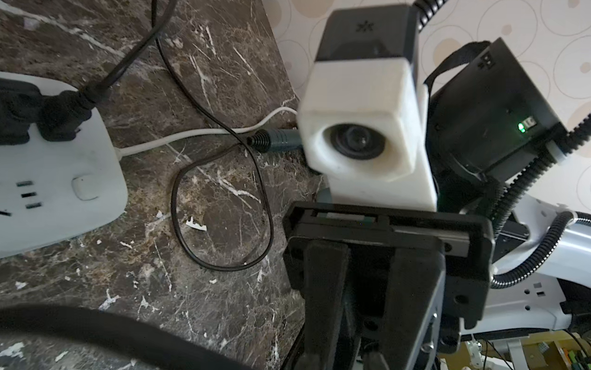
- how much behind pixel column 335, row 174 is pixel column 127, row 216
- About 17.7 centimetres.
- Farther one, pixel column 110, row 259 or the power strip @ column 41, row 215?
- Pixel column 110, row 259.
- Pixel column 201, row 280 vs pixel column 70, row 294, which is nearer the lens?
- Pixel column 70, row 294.
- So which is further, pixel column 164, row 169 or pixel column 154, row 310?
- Pixel column 164, row 169.
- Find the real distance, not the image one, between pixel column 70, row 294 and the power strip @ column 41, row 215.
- About 5.9 centimetres.
